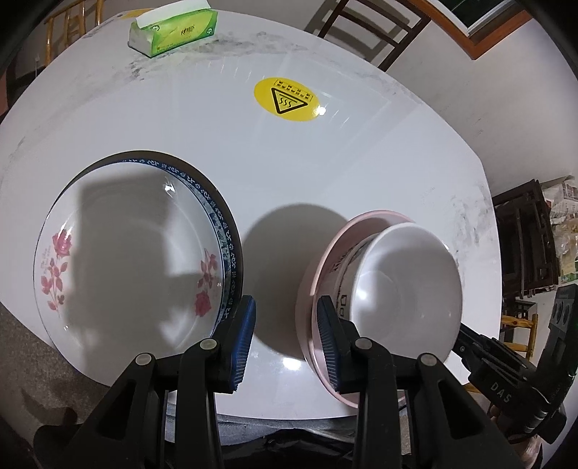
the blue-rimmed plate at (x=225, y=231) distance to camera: 166 millimetres
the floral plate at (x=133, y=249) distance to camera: 155 millimetres
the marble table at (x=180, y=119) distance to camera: 201 millimetres
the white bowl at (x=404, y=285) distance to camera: 162 millimetres
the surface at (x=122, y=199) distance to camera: 150 millimetres
